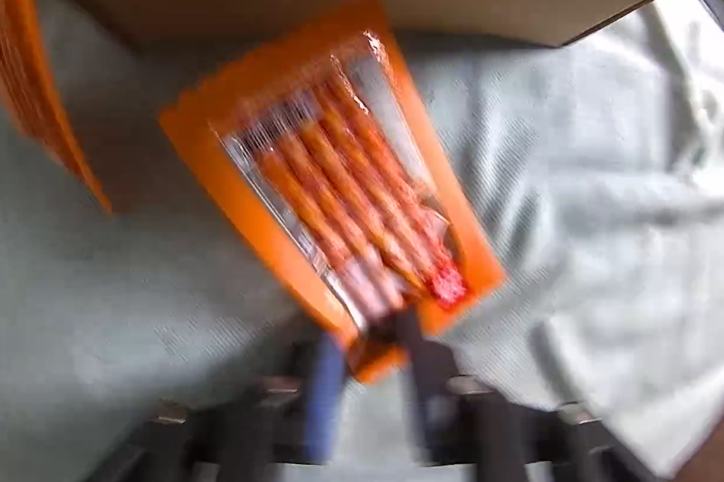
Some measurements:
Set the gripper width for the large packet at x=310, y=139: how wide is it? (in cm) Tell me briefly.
The true width of the large packet at x=310, y=139 is 5.7 centimeters.
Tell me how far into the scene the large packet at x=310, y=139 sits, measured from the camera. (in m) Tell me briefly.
The z-distance from the camera to the large packet at x=310, y=139 is 0.088 meters.
